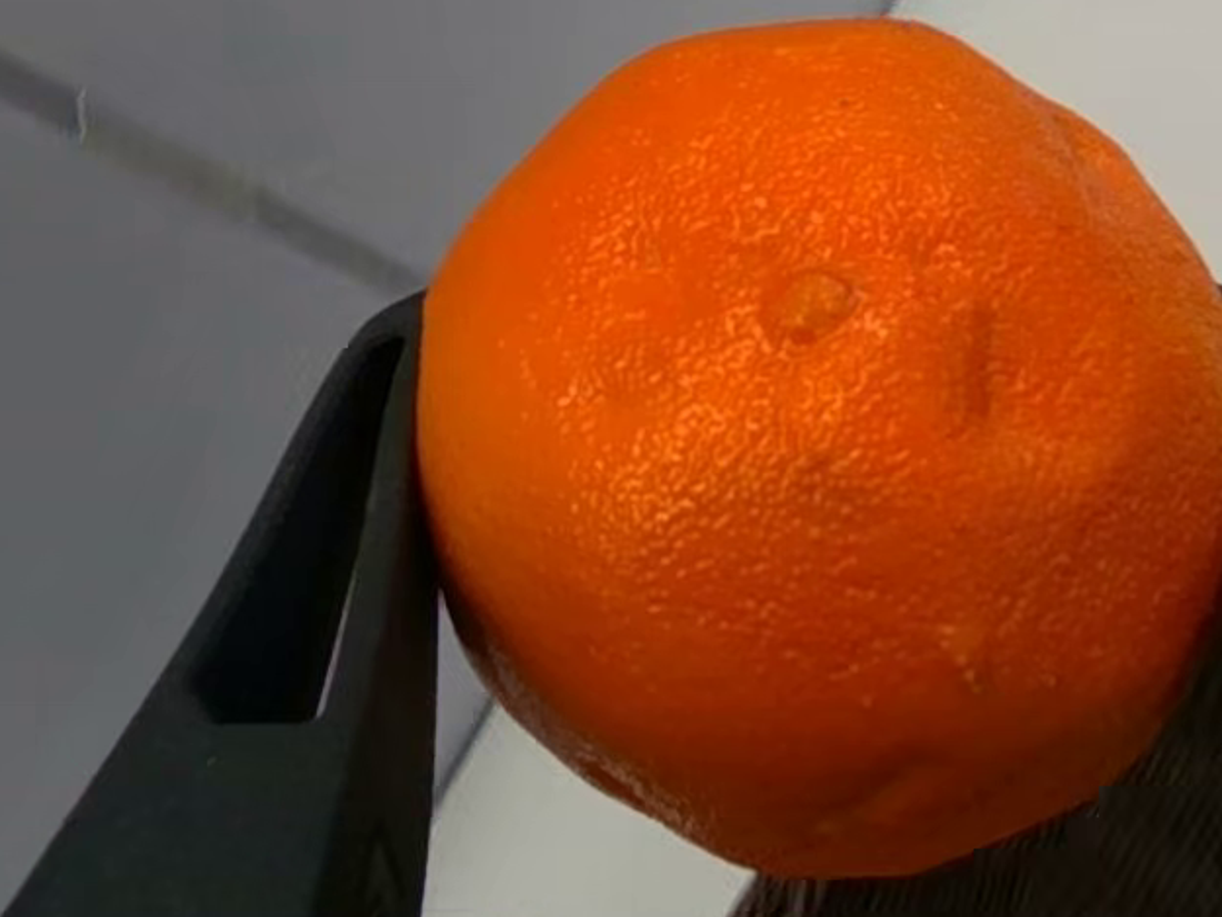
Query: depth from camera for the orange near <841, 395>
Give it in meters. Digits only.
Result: 0.082
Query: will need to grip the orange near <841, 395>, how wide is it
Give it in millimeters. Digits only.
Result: 64
